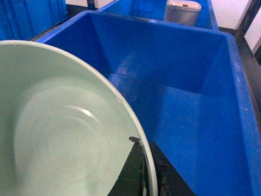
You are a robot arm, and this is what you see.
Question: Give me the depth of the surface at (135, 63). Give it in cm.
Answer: About 52.3 centimetres.

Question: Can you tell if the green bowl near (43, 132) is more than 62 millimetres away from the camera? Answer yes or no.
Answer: yes

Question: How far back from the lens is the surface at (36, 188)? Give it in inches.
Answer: 4.7 inches, roughly.

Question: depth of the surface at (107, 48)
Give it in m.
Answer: Close to 0.518 metres.

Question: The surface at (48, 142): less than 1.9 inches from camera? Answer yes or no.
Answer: no

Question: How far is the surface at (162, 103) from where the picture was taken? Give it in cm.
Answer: About 48.4 centimetres from the camera.

